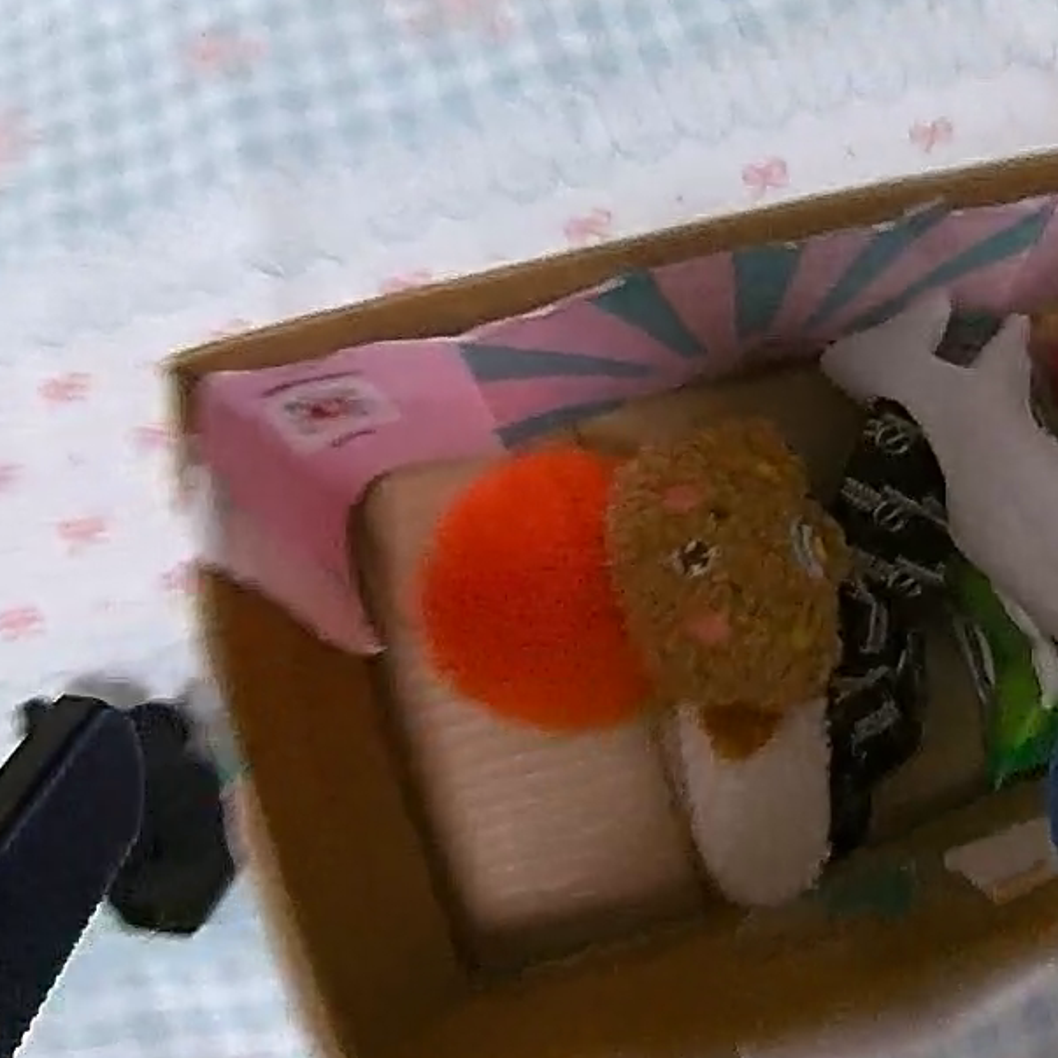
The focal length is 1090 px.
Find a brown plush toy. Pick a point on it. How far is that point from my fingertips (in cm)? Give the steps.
Where the fingertips would meet: at (599, 702), depth ≈ 13.1 cm
Brown plush toy: at (732, 586), depth ≈ 23.5 cm
Forward = object depth - fingertip depth = 23.5 - 13.1 = 10.4 cm
Right of the fingertips ≈ 2.9 cm
Down from the fingertips ≈ 0.2 cm
Straight-line distance = √(forward² + right² + down²) = √(10.4² + 2.9² + 0.2²) = 10.8 cm
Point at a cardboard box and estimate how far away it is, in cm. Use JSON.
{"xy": [320, 841], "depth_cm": 22.3}
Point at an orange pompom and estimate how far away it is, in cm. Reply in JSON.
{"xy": [521, 586], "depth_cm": 26.5}
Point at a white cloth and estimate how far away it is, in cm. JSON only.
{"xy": [1030, 499], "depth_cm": 25.0}
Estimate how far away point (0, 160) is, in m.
0.33
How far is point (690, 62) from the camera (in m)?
0.34
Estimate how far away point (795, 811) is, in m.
0.25
